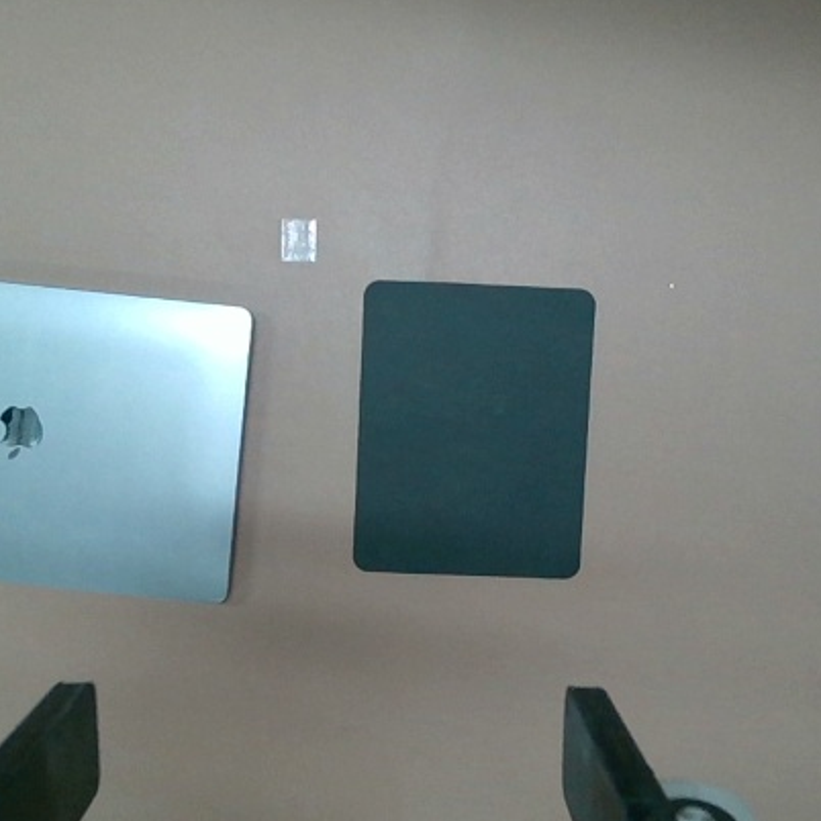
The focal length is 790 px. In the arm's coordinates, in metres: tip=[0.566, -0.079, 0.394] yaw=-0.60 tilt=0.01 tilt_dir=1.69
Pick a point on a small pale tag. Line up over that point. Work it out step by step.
Small pale tag: at (299, 237)
Going straight down, the gripper lands at: (372, 447)
Offset right in the picture ≈ -0.047 m
Offset up in the picture ≈ 0.148 m
Picture right, in the arm's axes = (cos(yaw), sin(yaw)) = (cos(-0.60), sin(-0.60)) = (0.825, -0.565)
Picture up, in the arm's axes = (-sin(yaw), cos(yaw)) = (0.565, 0.825)
Move = offset right × picture right + offset up × picture up = -0.047 × (0.825, -0.565) + 0.148 × (0.565, 0.825) = (0.045, 0.149) m
Goal = tip + move = (0.566, -0.079) + (0.045, 0.149) = (0.611, 0.070) m
Distance to move = √(0.045² + 0.149²) = 0.156 m
Lined up before moving (within 0.02 m)? 0.156 ≥ 0.02, so no
